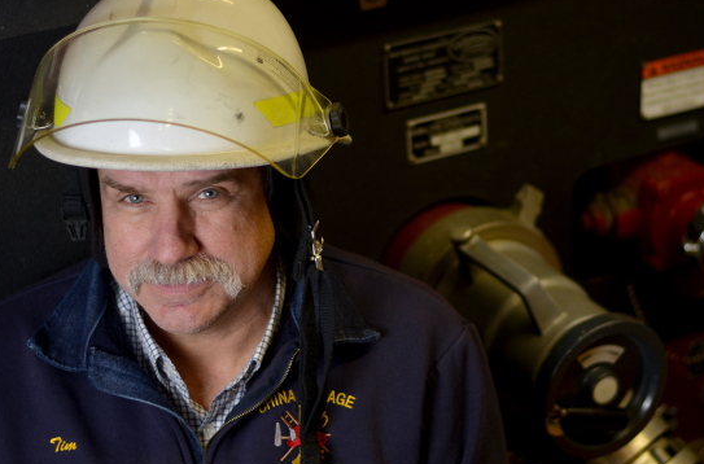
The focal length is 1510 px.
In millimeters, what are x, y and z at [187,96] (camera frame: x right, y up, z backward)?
(-240, 197, -2202)

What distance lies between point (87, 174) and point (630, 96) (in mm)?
1203

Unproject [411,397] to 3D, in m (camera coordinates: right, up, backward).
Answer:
(0.09, -0.26, -2.40)

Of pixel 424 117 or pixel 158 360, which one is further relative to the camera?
pixel 424 117

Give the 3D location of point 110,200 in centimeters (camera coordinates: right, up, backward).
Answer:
(-37, 5, -231)

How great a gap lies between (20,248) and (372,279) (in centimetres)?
62

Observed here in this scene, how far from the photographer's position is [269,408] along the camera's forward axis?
93.3 inches

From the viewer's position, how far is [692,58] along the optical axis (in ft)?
10.1

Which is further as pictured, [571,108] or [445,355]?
[571,108]

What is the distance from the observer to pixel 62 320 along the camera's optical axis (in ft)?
7.87

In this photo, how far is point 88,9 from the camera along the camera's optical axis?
7.95 feet

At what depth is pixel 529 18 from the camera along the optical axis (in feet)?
9.45

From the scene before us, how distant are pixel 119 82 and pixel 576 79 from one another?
3.59ft

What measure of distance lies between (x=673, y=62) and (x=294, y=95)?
1.07m

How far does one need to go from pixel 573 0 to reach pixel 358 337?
3.01 ft

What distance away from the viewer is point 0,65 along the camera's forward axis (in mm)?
2493

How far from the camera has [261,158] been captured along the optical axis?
2237mm

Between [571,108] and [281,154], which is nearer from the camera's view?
[281,154]

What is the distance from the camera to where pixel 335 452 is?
7.78 ft

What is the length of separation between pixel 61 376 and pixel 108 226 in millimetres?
256

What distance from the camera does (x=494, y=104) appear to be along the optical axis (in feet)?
9.58
